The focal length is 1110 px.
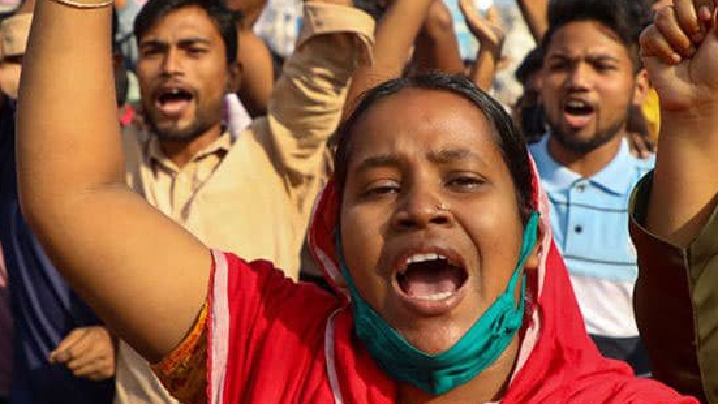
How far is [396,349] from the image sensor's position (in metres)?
1.74

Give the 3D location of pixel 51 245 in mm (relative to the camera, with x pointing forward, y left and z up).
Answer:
(1714, 468, -66)

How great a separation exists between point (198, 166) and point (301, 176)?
36 centimetres

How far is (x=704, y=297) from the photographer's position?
159 cm

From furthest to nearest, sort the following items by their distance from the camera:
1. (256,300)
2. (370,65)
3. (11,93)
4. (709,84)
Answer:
1. (11,93)
2. (370,65)
3. (256,300)
4. (709,84)

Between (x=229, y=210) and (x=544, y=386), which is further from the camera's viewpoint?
(x=229, y=210)

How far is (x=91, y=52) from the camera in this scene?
171 cm

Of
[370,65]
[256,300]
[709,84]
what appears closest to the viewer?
[709,84]

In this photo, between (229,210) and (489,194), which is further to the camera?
(229,210)

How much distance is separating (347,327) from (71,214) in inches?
18.7

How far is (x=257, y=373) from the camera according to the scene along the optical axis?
1798 mm

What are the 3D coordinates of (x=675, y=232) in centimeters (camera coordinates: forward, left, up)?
(156, -45, -4)

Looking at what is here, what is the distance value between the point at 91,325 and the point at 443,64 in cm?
172

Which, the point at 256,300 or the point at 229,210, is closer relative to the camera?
the point at 256,300

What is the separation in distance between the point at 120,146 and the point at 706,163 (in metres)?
0.91

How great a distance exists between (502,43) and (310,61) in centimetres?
218

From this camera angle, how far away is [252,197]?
302 cm

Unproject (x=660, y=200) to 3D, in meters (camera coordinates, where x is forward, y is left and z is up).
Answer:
(1.57, -0.43, 0.00)

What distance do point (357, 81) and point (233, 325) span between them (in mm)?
1262

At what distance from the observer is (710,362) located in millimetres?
1650

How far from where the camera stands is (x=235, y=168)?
3025 millimetres

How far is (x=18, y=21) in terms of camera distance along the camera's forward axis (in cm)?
336

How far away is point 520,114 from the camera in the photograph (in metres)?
5.26
